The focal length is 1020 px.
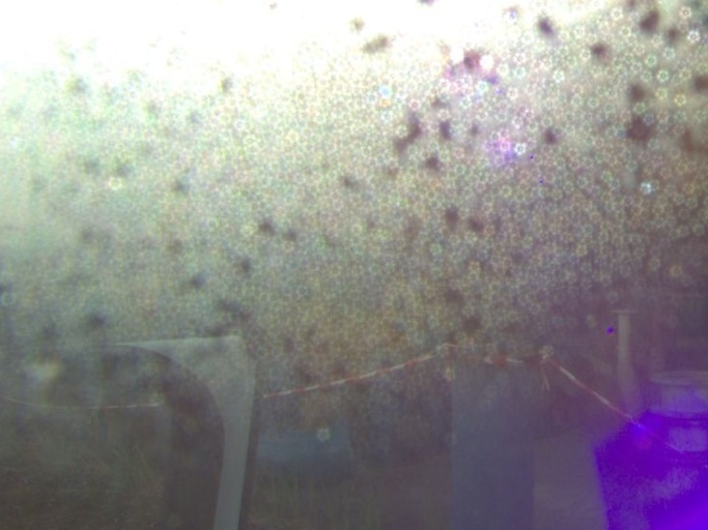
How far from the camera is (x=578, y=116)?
20.9 metres

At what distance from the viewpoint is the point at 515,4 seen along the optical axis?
14420mm

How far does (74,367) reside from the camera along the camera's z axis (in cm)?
930

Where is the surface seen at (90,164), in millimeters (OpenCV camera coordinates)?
(-2825, -1089, 12005)

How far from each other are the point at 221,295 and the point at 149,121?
6282mm

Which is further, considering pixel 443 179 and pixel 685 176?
pixel 685 176

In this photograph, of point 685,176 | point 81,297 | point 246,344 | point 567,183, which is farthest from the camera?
point 567,183

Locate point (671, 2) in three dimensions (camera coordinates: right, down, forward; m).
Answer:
(4.32, -3.48, 13.33)

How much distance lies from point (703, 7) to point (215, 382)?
9.25 metres

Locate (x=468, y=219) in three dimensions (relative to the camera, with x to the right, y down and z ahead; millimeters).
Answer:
(1869, -709, 16510)

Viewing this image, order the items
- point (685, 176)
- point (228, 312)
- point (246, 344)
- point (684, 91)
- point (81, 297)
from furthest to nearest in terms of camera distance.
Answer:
point (685, 176) > point (684, 91) > point (81, 297) > point (246, 344) > point (228, 312)

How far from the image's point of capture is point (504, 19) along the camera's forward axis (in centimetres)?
1512

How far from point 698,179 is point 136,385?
13638mm

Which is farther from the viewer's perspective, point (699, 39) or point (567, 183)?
point (567, 183)

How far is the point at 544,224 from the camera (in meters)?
17.5

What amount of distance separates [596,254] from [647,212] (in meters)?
1.92

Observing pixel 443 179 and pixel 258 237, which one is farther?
pixel 443 179

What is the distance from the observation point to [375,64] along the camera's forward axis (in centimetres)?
1882

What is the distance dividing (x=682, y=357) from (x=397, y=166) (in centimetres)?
622

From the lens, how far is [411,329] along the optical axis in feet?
24.5

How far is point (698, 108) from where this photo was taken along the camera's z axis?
1897 centimetres

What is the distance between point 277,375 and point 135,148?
239 inches

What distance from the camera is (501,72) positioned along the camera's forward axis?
18391 mm
